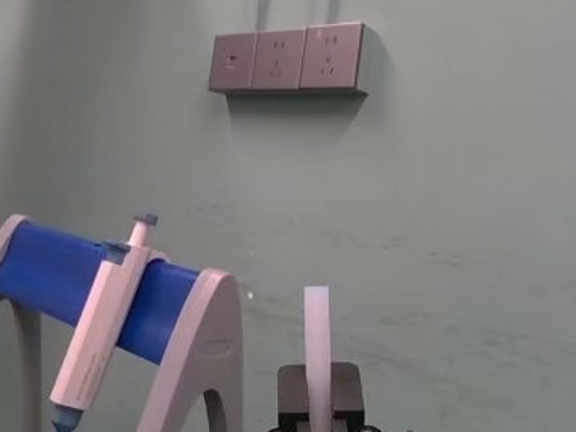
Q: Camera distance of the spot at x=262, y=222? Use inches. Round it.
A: 35 inches.
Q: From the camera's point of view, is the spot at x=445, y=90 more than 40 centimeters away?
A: Yes.
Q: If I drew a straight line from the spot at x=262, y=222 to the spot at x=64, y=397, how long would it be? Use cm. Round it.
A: 49 centimeters.
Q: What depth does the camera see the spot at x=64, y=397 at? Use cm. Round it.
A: 44 centimeters.
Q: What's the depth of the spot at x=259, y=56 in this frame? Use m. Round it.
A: 0.87 meters.
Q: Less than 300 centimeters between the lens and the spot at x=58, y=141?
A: Yes.
